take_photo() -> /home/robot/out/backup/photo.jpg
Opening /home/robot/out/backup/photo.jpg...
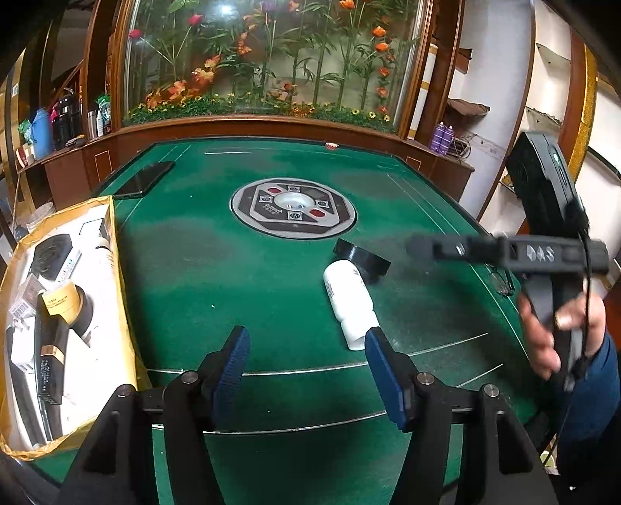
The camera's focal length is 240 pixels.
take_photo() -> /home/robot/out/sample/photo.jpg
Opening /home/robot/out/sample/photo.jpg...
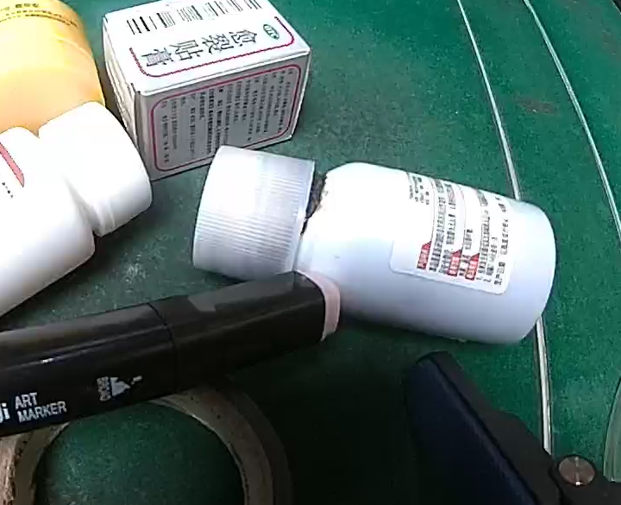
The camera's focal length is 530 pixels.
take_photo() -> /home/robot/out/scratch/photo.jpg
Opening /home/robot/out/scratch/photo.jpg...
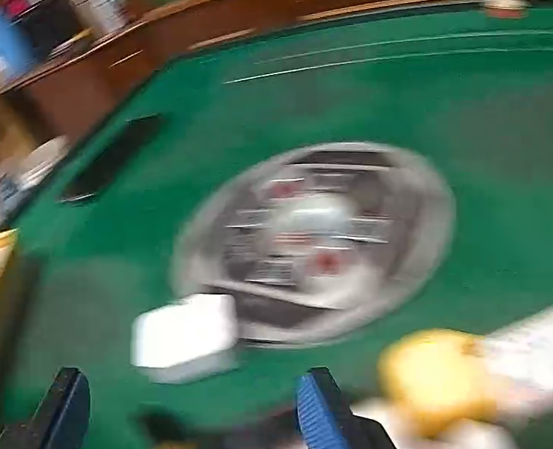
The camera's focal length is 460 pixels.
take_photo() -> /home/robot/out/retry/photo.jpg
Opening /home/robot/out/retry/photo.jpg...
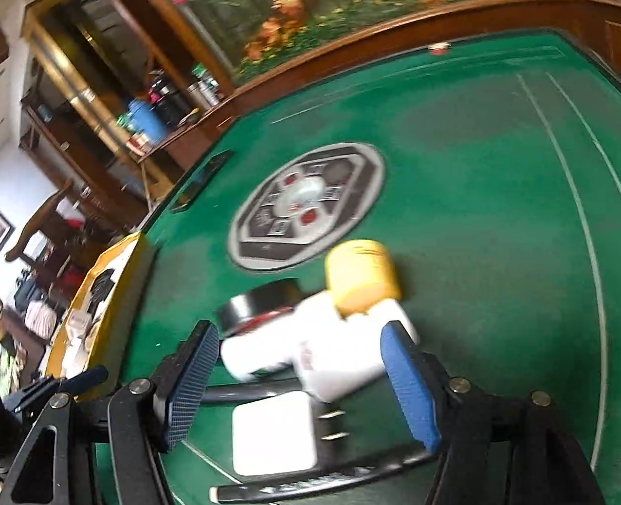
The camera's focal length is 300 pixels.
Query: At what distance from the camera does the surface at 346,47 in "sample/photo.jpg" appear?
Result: 18.6 centimetres
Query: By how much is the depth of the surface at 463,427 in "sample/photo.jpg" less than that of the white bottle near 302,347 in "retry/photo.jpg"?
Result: 6.5 centimetres
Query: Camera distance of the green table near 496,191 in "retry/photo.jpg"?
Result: 19.0 centimetres
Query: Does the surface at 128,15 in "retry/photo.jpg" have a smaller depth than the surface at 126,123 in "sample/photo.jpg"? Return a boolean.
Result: False
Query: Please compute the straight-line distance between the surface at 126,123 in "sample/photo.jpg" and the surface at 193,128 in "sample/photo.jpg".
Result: 1.8 centimetres
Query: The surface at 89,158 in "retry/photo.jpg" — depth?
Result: 290.0 centimetres
